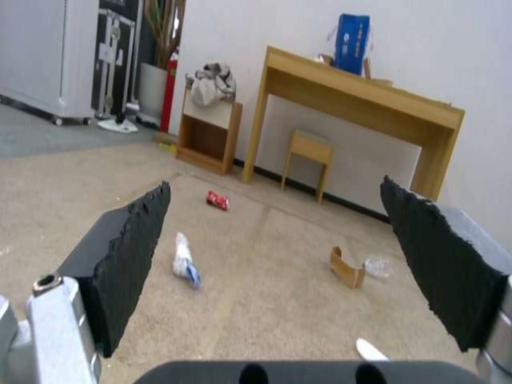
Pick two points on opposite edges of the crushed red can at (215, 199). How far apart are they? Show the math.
True size ≈ 12.8 cm
Edges: (206, 196), (229, 204)
Size in the image = √((229 - 206)² + (204 - 196)²) = 24 px
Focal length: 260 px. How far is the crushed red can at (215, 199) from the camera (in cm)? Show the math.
Distance from the camera = focal length · true size / size in the image = 260 · 12.8 / 24 = 138.7 cm
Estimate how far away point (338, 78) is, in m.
1.86
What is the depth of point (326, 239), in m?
1.52
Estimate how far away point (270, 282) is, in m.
0.96
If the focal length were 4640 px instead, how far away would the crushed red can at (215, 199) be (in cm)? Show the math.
Distance from the camera = focal length · true size / size in the image = 4640 · 12.8 / 24 = 2474.7 cm
